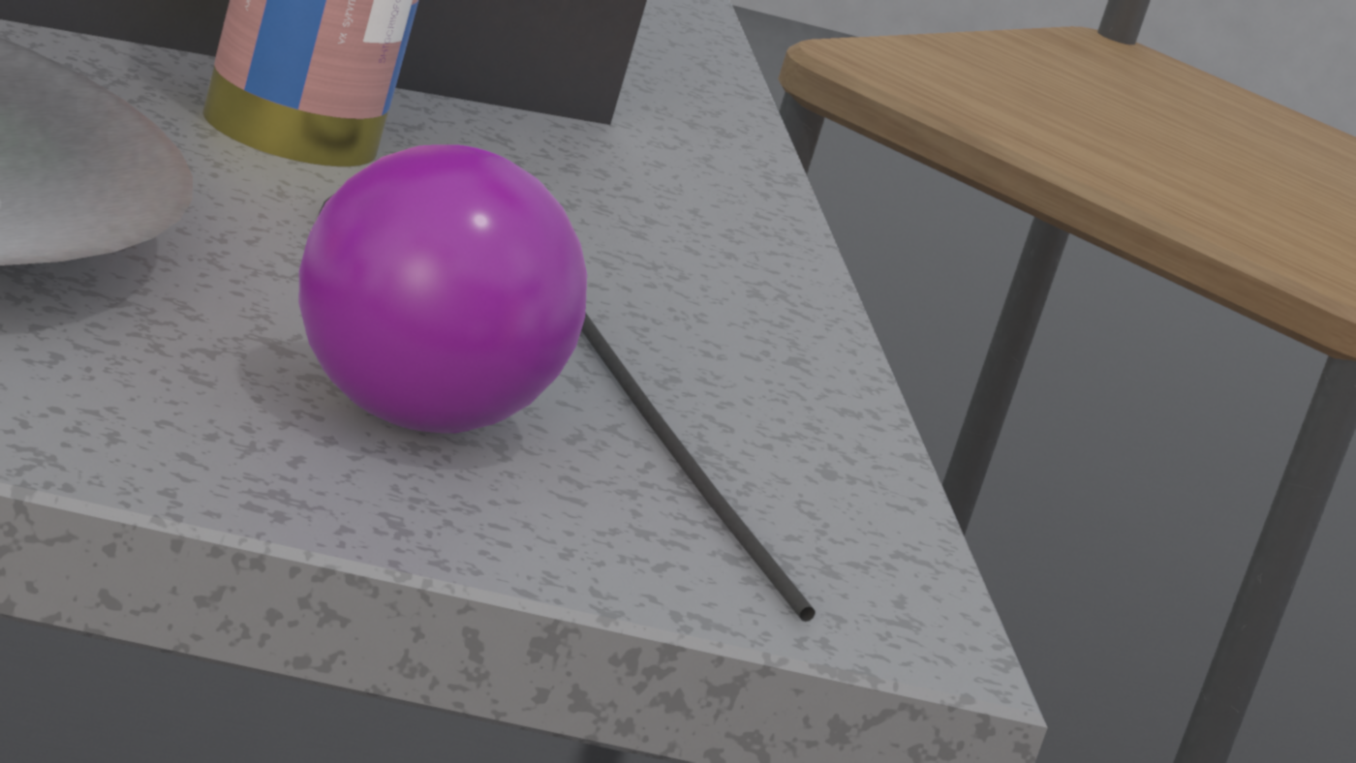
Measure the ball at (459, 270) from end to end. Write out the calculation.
Real size ~ 6.5 cm
Opposite edges: (340, 390), (543, 187)
Size in pixels = sqrt((543 - 340)**2 + (390 - 187)**2) = 287 px
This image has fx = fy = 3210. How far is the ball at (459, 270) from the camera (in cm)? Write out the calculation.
Depth = focal length * real size / size in pixels = 3210 * 6.5 / 287 = 72.7 cm
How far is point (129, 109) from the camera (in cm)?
84.5
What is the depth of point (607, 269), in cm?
90.3
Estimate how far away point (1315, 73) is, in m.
4.263
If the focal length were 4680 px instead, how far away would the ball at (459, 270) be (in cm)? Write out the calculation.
Depth = focal length * real size / size in pixels = 4680 * 6.5 / 287 = 106.0 cm
